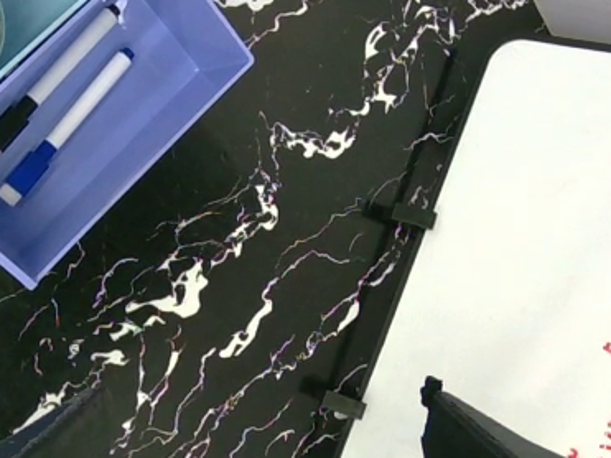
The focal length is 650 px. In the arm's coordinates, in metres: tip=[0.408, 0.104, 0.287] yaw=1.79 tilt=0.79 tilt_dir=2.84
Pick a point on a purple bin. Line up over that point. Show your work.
Purple bin: at (188, 48)
Spot straight below the gripper: (64, 271)
Error right in the image ~ 0.078 m
Error up in the image ~ 0.130 m
Image right, in the arm's axes = (cos(yaw), sin(yaw)) = (cos(1.79), sin(1.79)) = (-0.217, 0.976)
Image up, in the arm's axes = (-sin(yaw), cos(yaw)) = (-0.976, -0.217)
Move = error right * image right + error up * image up = 0.078 * (-0.217, 0.976) + 0.130 * (-0.976, -0.217) = (-0.144, 0.048) m
Target = tip + move = (0.408, 0.104) + (-0.144, 0.048) = (0.264, 0.152) m
Length of the move = sqrt((-0.144)**2 + 0.048**2) = 0.152 m
Lined up before moving (within 0.02 m)? 0.152 >= 0.02, so no
